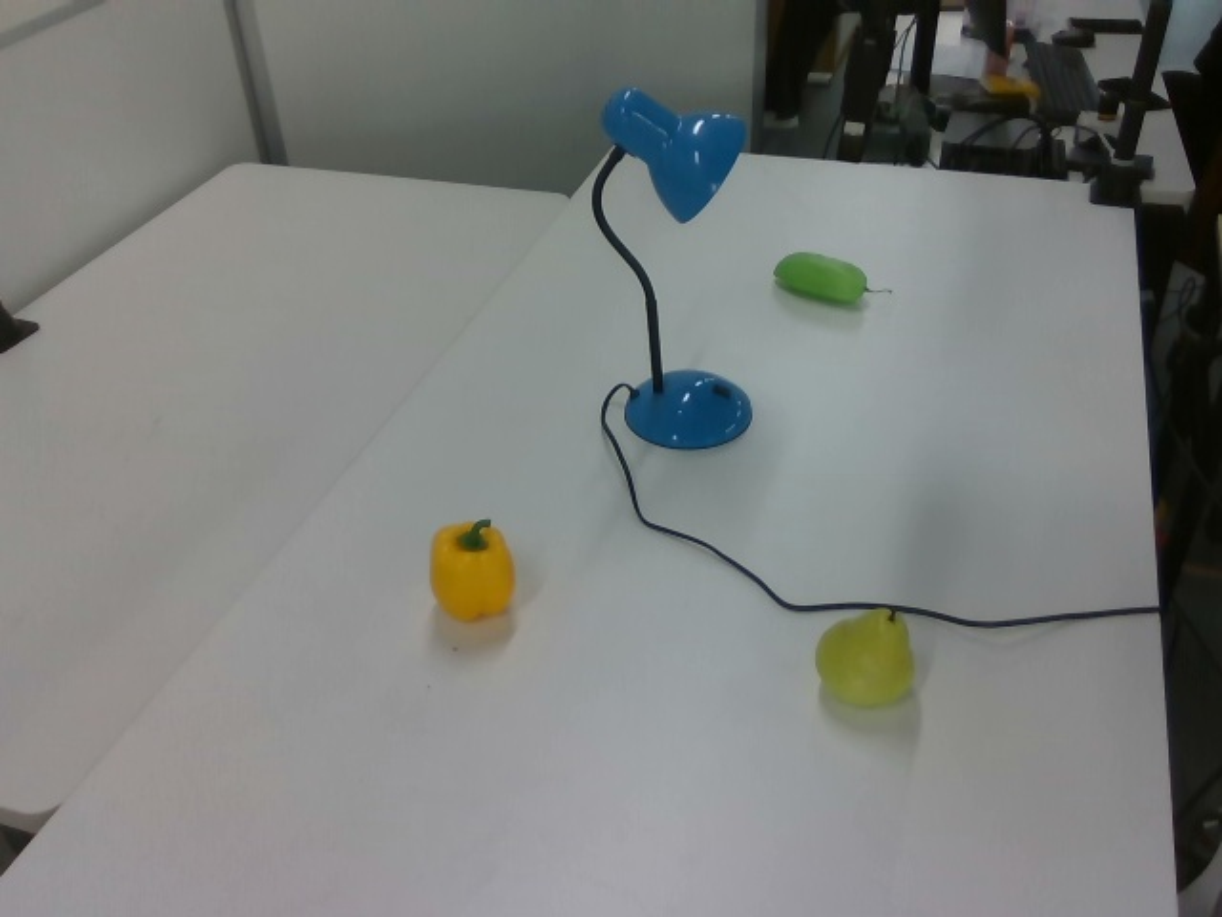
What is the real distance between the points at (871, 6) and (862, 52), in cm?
4.2
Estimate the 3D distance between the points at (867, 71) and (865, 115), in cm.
3.4
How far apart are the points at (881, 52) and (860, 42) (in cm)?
1.8
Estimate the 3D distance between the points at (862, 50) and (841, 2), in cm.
5.7
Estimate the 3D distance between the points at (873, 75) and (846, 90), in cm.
2.4
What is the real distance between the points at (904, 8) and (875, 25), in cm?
2.5
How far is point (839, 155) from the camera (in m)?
0.996
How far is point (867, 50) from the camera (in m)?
0.923
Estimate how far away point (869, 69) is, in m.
0.929
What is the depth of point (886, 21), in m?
0.942
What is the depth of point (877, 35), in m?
0.946
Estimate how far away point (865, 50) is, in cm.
92.3
